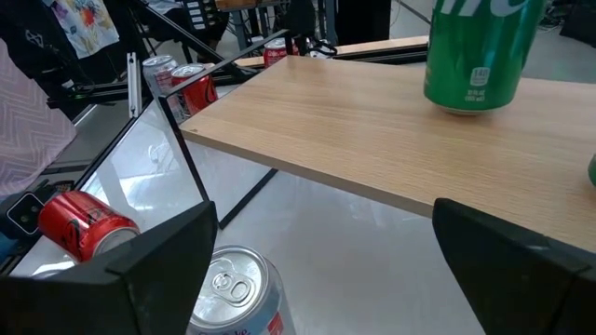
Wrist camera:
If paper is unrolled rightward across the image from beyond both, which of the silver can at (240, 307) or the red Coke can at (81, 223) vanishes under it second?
the silver can

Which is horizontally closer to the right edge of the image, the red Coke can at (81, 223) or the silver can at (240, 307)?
the silver can

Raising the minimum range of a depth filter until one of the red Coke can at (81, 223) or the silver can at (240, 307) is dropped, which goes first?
the silver can

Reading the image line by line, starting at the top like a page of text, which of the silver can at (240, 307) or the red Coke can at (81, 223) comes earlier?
the red Coke can

